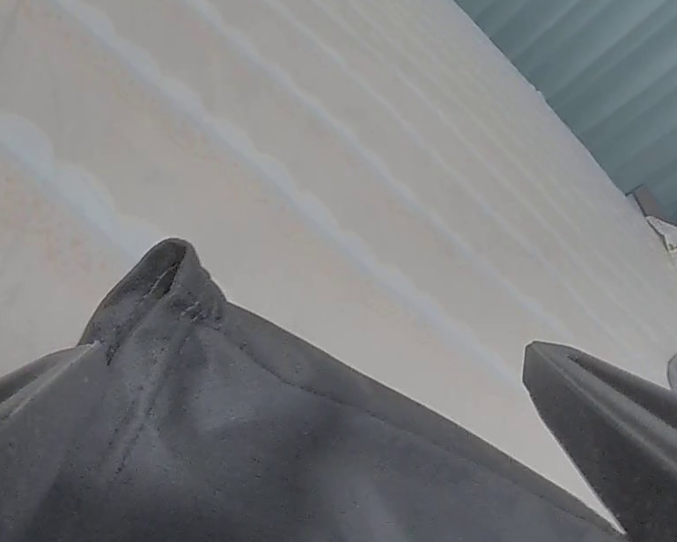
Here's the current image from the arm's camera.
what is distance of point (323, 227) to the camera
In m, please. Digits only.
0.222
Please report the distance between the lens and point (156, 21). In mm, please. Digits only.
198
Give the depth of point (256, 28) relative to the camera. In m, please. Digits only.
0.262
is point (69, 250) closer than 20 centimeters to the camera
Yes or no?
Yes.
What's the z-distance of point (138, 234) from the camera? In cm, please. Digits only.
15.1
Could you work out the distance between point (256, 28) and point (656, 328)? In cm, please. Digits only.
70.1
